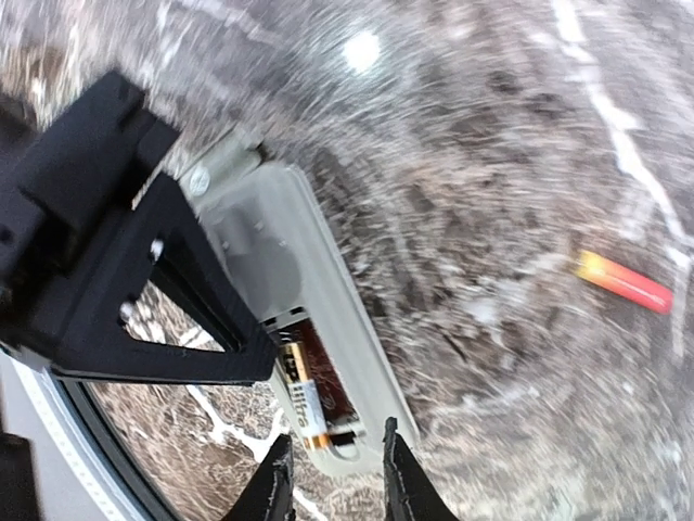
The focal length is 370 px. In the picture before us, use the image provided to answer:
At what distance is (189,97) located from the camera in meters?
0.160

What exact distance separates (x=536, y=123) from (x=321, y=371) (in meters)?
0.123

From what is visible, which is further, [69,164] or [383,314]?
[383,314]

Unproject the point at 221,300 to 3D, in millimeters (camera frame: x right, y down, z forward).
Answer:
(-39, 13, 121)

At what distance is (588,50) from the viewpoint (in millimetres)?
106

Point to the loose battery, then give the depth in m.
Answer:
[624, 280], 0.107 m

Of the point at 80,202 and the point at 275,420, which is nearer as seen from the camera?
the point at 80,202

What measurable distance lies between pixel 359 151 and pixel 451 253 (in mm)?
53

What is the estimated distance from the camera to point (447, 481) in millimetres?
147

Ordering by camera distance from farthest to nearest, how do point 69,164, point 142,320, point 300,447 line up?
point 142,320 → point 300,447 → point 69,164

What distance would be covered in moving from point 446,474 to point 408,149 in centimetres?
14.3

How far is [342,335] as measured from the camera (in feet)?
0.434

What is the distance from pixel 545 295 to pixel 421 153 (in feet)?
0.237

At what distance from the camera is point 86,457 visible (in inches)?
9.21

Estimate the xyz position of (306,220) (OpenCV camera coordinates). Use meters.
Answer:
(-0.011, -0.015, 0.134)

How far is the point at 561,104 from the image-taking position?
114 mm

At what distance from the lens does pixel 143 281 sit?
9.3cm

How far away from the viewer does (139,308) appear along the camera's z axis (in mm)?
187
